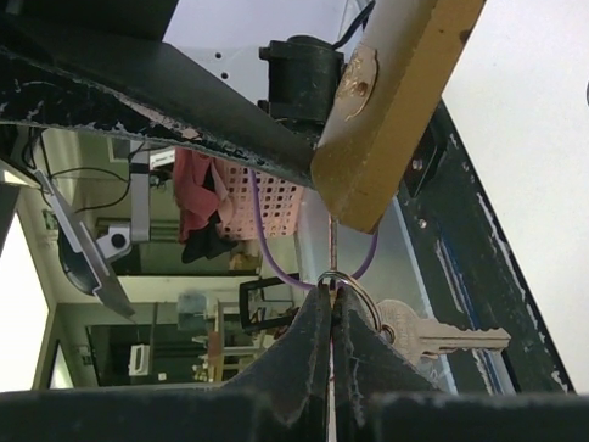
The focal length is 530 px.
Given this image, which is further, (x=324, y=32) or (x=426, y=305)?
(x=324, y=32)

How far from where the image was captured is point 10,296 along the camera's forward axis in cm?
439.6

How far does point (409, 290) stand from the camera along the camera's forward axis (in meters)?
0.498

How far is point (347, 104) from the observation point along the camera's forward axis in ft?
0.392

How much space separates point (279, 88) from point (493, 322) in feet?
0.865

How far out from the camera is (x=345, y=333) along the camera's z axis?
103mm

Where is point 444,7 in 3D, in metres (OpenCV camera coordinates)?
(0.027, -0.038, 0.092)

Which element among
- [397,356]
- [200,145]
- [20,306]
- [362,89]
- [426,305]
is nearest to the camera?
[397,356]

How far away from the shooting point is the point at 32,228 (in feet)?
15.115

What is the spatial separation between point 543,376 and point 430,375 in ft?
0.498

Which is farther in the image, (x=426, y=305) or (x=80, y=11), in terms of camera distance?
(x=426, y=305)

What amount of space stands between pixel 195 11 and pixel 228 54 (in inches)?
14.13

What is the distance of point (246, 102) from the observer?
6.35 inches

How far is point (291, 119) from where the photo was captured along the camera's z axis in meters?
0.461

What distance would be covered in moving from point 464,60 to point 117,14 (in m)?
0.330

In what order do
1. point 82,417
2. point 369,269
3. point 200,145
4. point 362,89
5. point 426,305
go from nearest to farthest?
point 82,417
point 362,89
point 200,145
point 426,305
point 369,269

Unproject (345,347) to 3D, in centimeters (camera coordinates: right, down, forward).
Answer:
(0.9, 2.3, 9.6)

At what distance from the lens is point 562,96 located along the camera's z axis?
0.297 meters

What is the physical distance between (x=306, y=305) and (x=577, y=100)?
23.9 cm

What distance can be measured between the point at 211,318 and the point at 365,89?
206.68 inches

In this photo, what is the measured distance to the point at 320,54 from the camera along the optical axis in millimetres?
467

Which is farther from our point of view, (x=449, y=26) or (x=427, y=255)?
(x=427, y=255)

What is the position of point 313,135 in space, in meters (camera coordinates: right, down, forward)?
(0.018, -0.076, 0.475)
